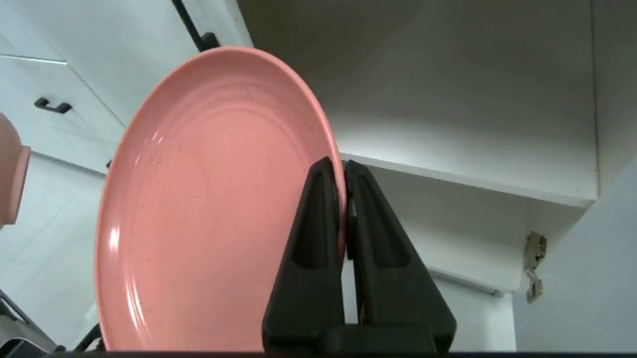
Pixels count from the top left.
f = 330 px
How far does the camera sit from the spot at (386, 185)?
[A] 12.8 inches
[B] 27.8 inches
B
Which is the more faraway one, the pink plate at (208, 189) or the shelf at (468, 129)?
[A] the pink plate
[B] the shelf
B
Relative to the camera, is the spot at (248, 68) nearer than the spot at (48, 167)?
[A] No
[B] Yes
B
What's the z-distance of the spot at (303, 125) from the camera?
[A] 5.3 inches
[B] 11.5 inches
A
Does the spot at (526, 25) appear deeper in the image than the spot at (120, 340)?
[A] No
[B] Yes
B
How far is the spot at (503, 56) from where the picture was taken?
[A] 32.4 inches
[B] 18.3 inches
B
